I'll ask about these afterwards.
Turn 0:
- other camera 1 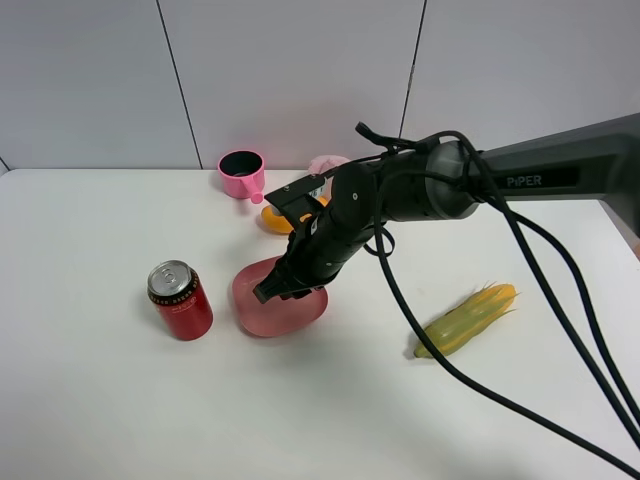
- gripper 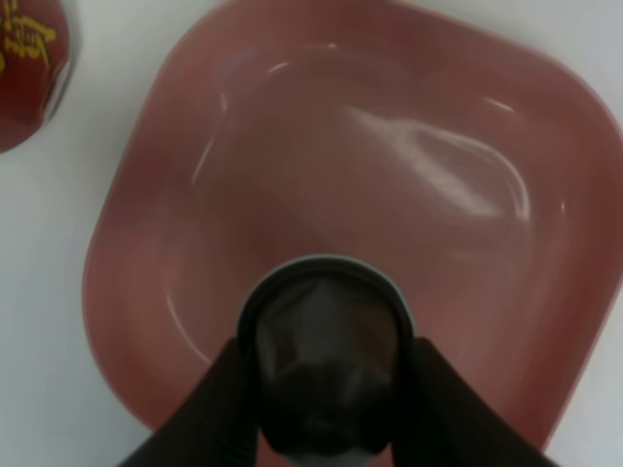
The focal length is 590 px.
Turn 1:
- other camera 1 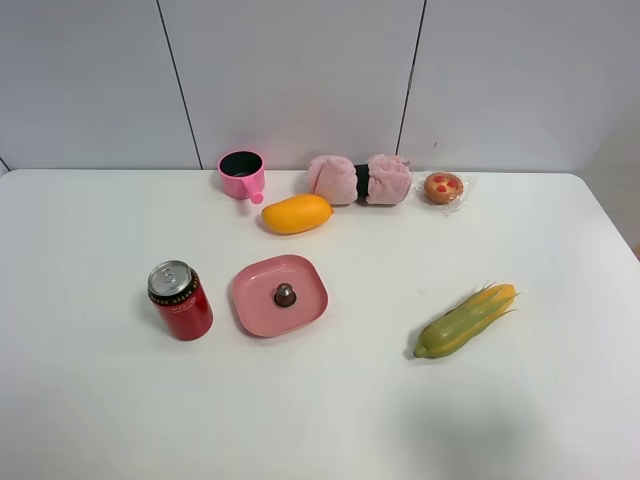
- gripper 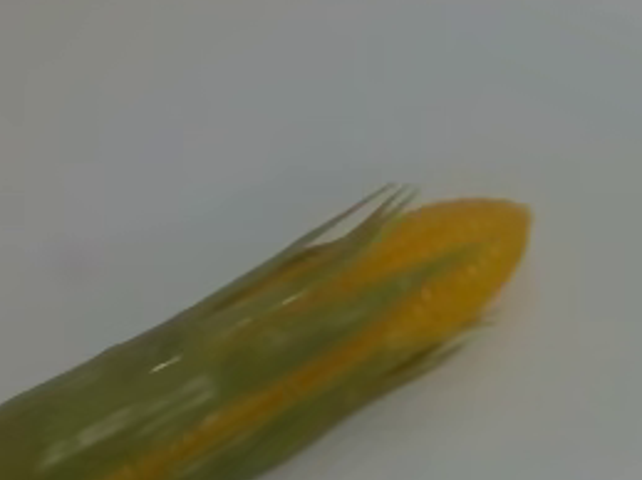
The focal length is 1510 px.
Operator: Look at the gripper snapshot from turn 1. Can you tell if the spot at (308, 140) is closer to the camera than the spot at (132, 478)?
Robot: no
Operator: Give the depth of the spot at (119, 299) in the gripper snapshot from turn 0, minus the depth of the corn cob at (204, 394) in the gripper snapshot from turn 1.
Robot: -21.2 cm
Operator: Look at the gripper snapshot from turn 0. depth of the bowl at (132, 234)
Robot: roughly 18.2 cm
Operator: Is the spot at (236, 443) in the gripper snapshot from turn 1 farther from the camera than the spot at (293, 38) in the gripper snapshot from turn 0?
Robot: yes
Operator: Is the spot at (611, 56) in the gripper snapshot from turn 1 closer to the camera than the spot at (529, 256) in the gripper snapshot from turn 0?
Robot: no
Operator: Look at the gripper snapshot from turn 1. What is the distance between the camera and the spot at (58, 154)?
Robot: roughly 50.1 cm
